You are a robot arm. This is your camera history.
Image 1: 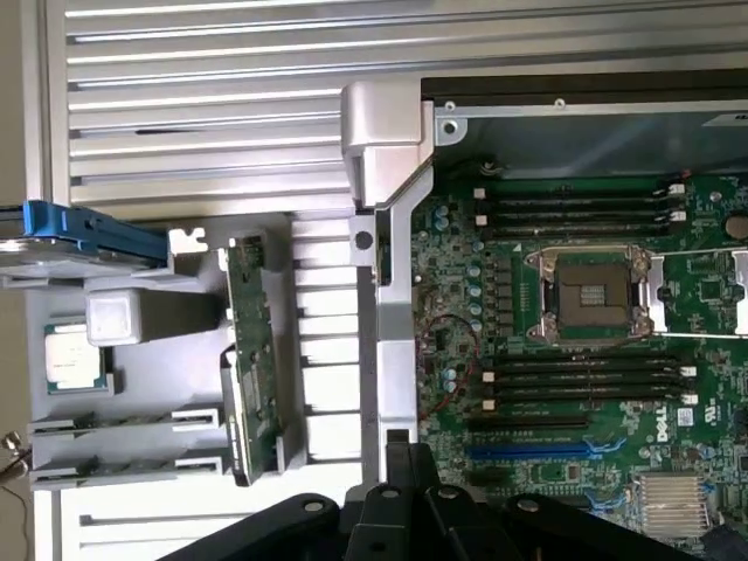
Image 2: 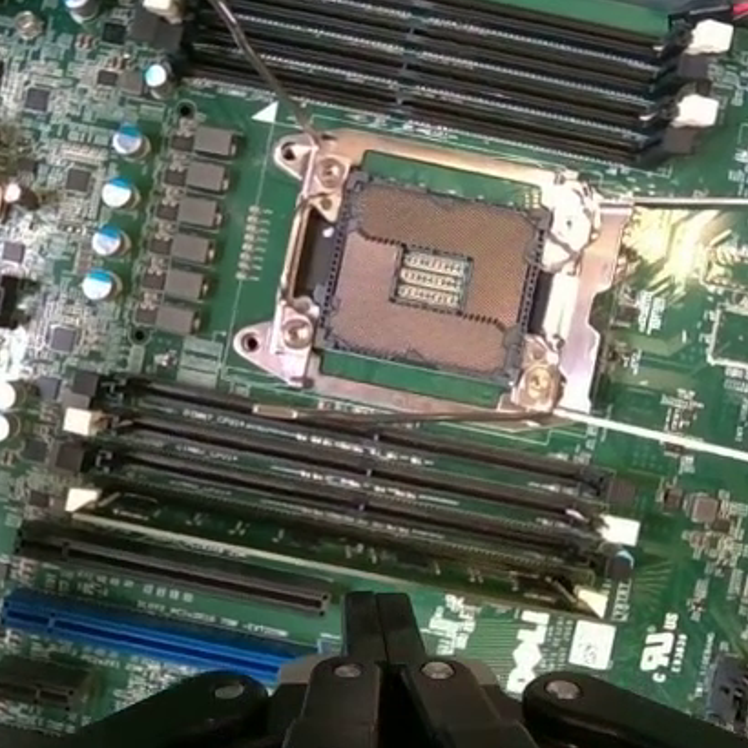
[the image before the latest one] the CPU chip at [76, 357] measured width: 1.8 in
